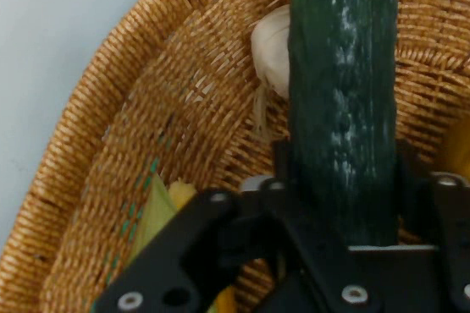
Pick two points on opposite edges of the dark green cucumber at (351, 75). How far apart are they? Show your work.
Real span ≈ 3.4 cm
Endpoints: (290, 75), (395, 76)
Span in the image = √((395 − 290)² + (76 − 75)²) = 105 px
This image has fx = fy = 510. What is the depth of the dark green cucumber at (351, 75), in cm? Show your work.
Depth = focal length × real span / span in the image = 510 × 3.4 / 105 = 16.5 cm
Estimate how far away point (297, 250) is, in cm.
10.9
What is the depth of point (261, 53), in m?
0.213
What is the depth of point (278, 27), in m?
0.216
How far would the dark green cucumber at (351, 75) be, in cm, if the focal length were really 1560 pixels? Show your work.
Depth = focal length × real span / span in the image = 1560 × 3.4 / 105 = 50.5 cm
